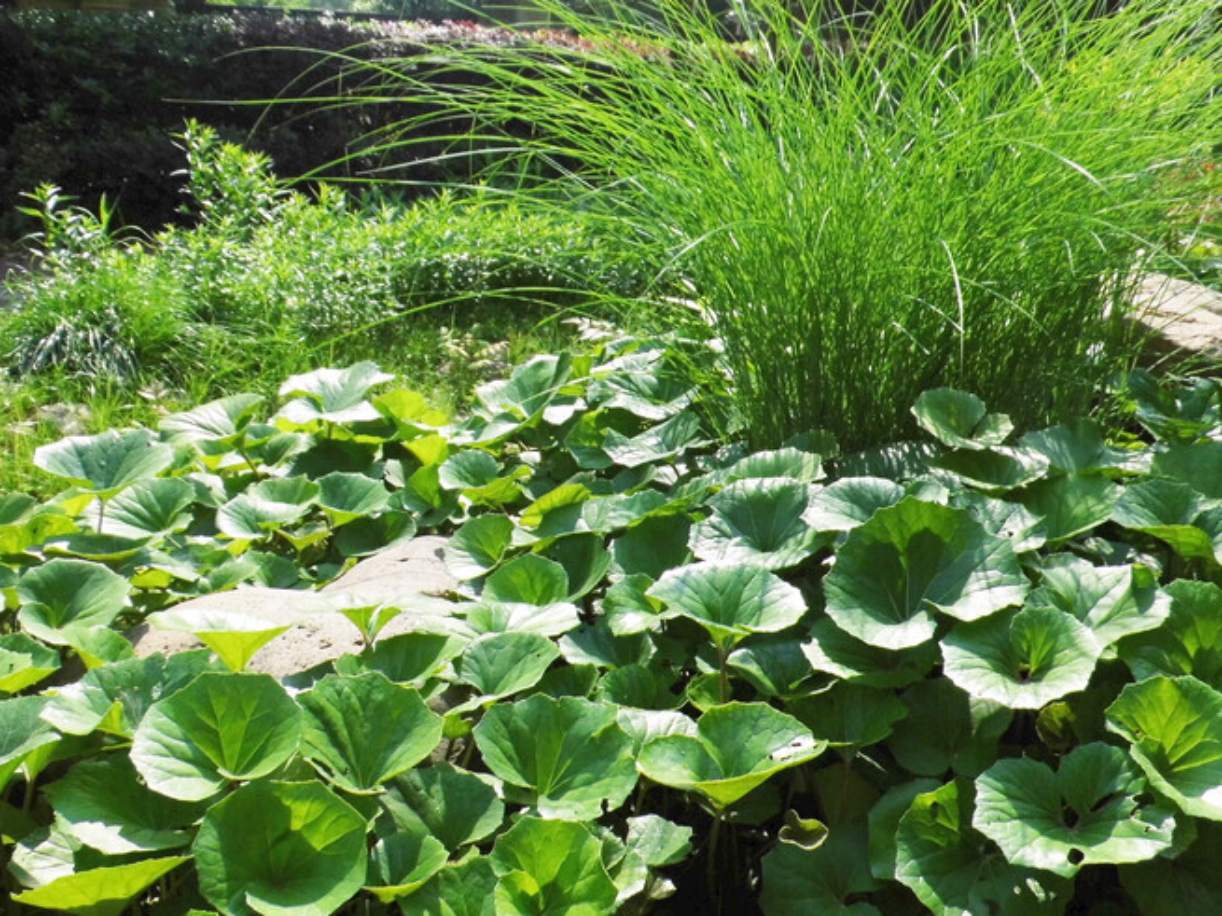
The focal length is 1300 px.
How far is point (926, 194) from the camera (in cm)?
150.5
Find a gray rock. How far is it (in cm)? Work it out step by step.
Position in the image: (319, 610)
Endpoints: (137, 655), (450, 575)
Span in pixels = sqrt((450 - 137)^2 + (655 - 575)^2) = 323 px
Actual span ≈ 32.9 cm
Depth = focal length * actual span / span in pixels = 1300 * 32.9 / 323 = 132.4 cm
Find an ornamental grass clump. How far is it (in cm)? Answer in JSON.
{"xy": [915, 146], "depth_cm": 153.2}
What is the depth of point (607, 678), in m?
1.208
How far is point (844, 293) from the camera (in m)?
1.538
